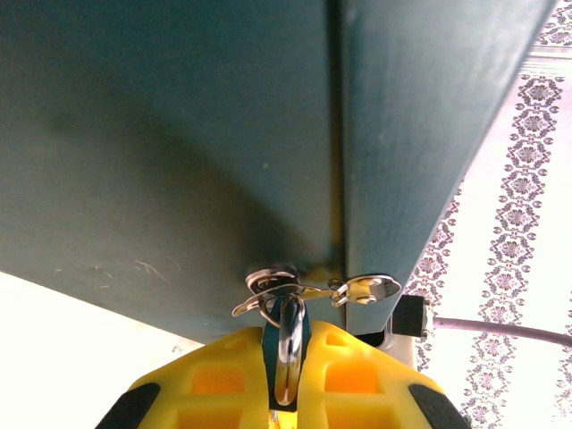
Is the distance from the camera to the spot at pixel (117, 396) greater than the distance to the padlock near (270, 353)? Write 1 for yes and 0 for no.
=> 1
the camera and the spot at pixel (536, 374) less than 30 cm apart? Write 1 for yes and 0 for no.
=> 0
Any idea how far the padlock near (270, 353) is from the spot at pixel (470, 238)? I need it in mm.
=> 685 mm
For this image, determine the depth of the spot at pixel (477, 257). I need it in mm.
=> 649 mm
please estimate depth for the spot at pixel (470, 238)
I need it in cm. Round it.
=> 66 cm
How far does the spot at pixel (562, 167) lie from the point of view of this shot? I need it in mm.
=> 628 mm
